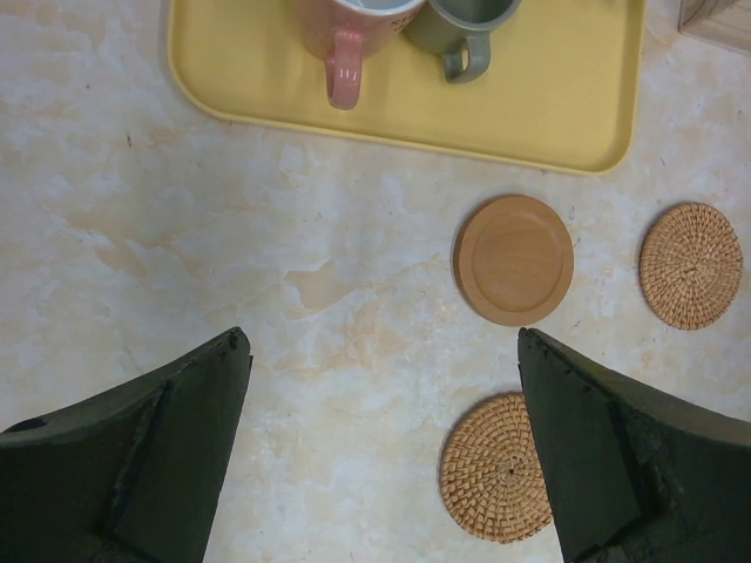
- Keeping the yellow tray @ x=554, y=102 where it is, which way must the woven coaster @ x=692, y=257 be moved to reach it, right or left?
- Left
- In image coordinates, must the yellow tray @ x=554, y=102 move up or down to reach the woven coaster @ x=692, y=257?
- Down
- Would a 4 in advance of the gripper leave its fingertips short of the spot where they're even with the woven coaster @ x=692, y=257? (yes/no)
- Yes
